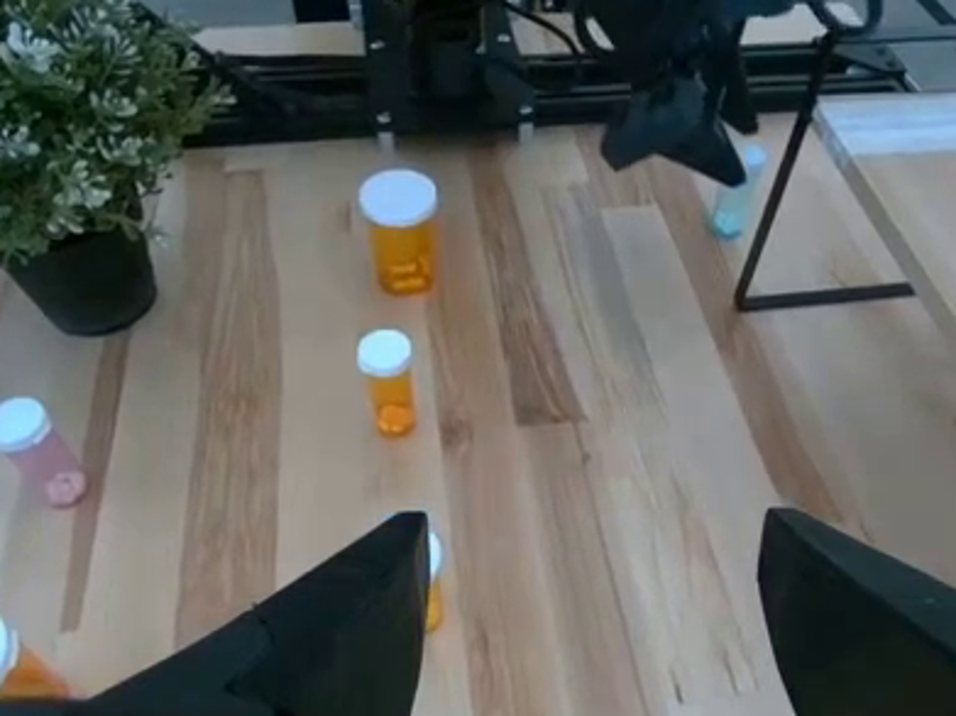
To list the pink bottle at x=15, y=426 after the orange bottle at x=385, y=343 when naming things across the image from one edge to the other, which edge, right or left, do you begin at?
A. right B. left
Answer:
A
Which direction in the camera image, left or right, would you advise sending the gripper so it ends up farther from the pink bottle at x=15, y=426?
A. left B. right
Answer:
B
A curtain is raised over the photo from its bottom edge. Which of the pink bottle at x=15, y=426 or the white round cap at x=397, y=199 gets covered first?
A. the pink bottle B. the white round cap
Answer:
A
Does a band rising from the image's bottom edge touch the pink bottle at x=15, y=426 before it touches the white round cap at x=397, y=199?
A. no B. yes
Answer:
B
